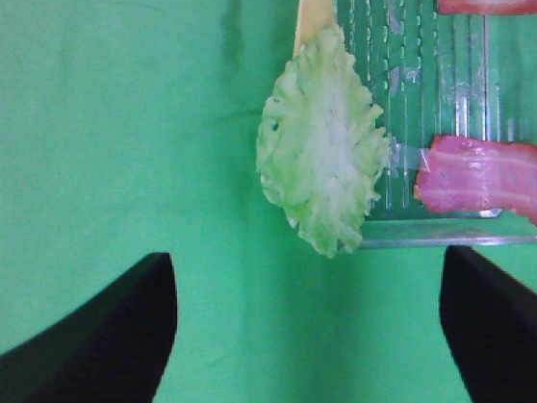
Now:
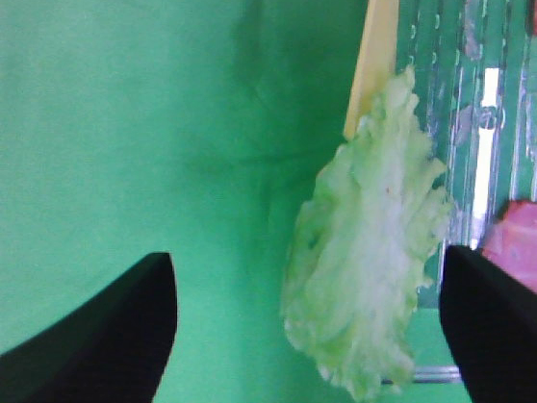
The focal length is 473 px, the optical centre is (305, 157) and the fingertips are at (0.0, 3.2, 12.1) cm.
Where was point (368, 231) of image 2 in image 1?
[317, 132]
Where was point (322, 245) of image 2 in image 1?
[283, 131]
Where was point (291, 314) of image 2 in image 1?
[263, 173]
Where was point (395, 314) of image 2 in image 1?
[348, 207]
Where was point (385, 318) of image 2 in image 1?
[339, 205]
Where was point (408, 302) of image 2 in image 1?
[359, 204]
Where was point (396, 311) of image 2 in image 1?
[348, 206]
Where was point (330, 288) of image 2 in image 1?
[292, 165]
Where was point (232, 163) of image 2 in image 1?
[226, 116]
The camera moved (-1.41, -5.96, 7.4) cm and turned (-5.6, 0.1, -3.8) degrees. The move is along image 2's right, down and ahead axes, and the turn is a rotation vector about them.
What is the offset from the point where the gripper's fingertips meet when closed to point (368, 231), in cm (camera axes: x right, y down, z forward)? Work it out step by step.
Same point in image 1: (317, 132)
Lens distortion: small
Without the rotation = (317, 132) rotated by (5.6, -0.1, 3.8) degrees = (319, 86)
Disparity in y = 86 − 231 = -145 px
Pixels from centre = 86 − 157 = -71 px
Depth = (focal length × move down − pixels from centre × move ahead) ÷ disparity = (473 × (-5.96) − (-71) × 7.4) ÷ (-145) = (-2819.08 − (-525.4)) ÷ (-145) = -2293.68 ÷ (-145) = 15.8 cm
Right of the camera = (x − centre x) × depth ÷ focal length = (368 − 305) × 15.8 ÷ 473 = 2.1 cm
Down from the camera = (y − centre y) × depth ÷ focal length = (231 − 157) × 15.8 ÷ 473 = 2.5 cm
Offset = (right, down, depth) − fingertips = (2.1, 2.5, 15.8) − (0.0, 3.2, 12.1) = (2.1, -0.7, 3.7) cm
Between the fingers? no
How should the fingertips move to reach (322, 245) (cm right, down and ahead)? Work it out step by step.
Same point in image 1: (283, 131)
Lens distortion: small
Without the rotation = (283, 131) rotated by (5.6, -0.1, 3.8) degrees = (285, 83)
Disparity in y = 83 − 245 = -162 px
Pixels from centre = 83 − 157 = -74 px
Depth = (focal length × move down − pixels from centre × move ahead) ÷ disparity = (473 × (-5.96) − (-74) × 7.4) ÷ (-162) = (-2819.08 − (-547.6)) ÷ (-162) = -2271.48 ÷ (-162) = 14.0 cm
Right of the camera = (x − centre x) × depth ÷ focal length = (322 − 305) × 14.0 ÷ 473 = 0.5 cm
Down from the camera = (y − centre y) × depth ÷ focal length = (245 − 157) × 14.0 ÷ 473 = 2.6 cm
Offset = (right, down, depth) − fingertips = (0.5, 2.6, 14.0) − (0.0, 3.2, 12.1) = (0.5, -0.6, 1.9) cm
Between the fingers? no
